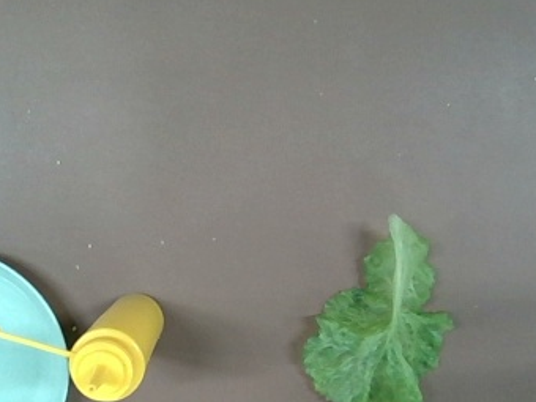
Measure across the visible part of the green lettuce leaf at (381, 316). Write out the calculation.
Actual size ≈ 10.2 cm
Edges: (334, 296), (442, 344)
Size in pixels = √((442 − 334)² + (344 − 296)²) = 118 px
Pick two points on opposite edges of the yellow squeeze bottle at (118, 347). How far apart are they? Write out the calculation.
Actual size ≈ 4.2 cm
Edges: (86, 331), (147, 361)
Size in pixels = √((147 − 86)² + (361 − 331)²) = 68 px
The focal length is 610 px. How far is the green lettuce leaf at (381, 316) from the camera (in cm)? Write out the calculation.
Depth = focal length × actual size / size in pixels = 610 × 10.2 / 118 = 52.7 cm
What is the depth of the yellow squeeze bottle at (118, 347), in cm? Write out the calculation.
Depth = focal length × actual size / size in pixels = 610 × 4.2 / 68 = 37.7 cm
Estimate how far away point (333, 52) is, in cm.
48.4
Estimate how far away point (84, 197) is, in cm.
50.2
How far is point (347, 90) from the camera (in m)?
0.489
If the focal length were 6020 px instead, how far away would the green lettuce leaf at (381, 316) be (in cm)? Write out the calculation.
Depth = focal length × actual size / size in pixels = 6020 × 10.2 / 118 = 520.4 cm
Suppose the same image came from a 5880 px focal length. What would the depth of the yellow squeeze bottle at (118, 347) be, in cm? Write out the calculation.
Depth = focal length × actual size / size in pixels = 5880 × 4.2 / 68 = 363.2 cm
